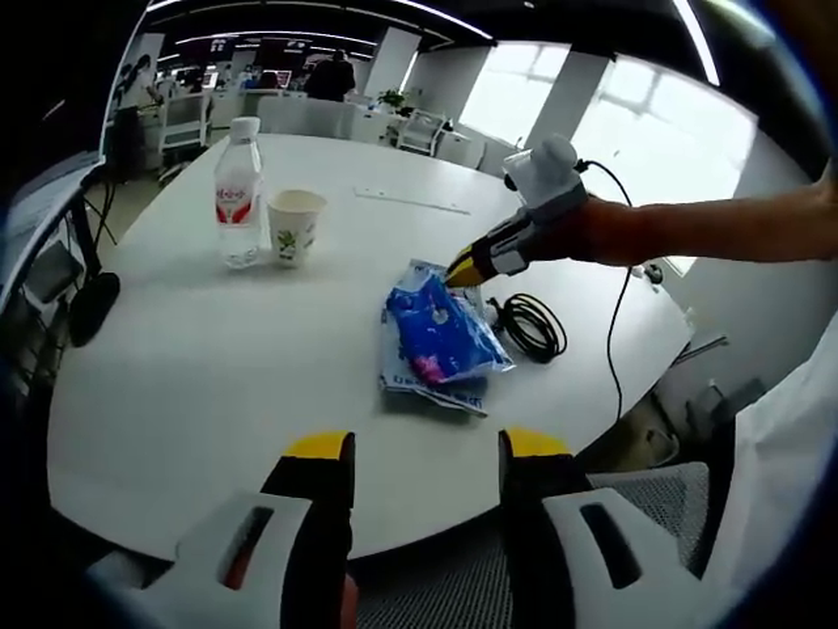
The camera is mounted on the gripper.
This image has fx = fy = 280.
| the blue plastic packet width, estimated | 8.5 cm |
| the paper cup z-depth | 26.8 cm |
